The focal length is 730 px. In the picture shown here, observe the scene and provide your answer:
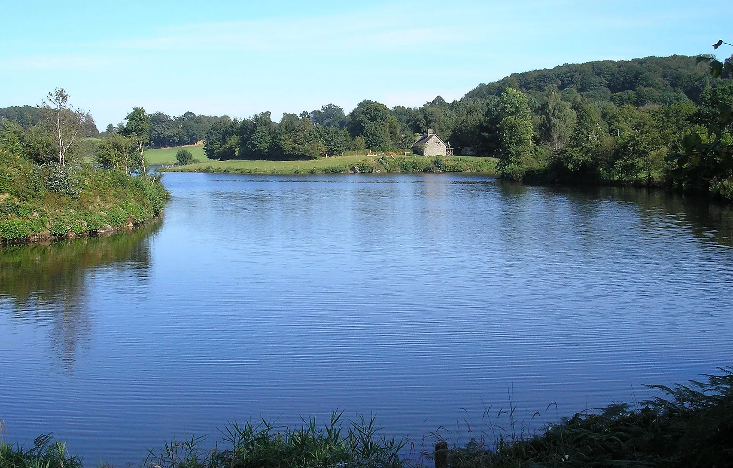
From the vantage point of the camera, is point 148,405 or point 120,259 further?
point 120,259

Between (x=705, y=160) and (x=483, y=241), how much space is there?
19587 millimetres

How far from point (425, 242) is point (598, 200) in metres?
20.4

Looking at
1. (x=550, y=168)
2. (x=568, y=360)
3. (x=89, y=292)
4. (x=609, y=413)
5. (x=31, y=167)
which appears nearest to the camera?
(x=609, y=413)

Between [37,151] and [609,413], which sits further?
[37,151]

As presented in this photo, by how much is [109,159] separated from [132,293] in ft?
89.3

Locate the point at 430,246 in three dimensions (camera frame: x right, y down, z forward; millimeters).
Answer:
(2047, 389, 23337)

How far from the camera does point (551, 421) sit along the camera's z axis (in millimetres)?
7732

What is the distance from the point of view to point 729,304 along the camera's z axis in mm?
13756

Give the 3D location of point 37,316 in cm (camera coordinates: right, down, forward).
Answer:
(-625, 156, 1361)

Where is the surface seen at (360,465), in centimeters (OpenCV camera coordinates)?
(-4, 182, 568)

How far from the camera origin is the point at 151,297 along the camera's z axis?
1534 cm

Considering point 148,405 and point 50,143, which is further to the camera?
point 50,143

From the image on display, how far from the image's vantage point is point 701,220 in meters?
28.8

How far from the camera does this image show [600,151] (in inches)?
2176

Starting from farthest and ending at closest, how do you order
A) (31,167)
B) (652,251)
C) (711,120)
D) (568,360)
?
(31,167), (652,251), (568,360), (711,120)

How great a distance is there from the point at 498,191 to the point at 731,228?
26.0 m

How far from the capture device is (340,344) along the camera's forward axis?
37.3 ft

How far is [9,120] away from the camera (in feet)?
120

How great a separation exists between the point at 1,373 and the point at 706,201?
35.2 metres

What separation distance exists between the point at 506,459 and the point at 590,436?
0.75m

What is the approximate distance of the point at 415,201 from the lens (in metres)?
43.4

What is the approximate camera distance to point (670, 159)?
16.9ft
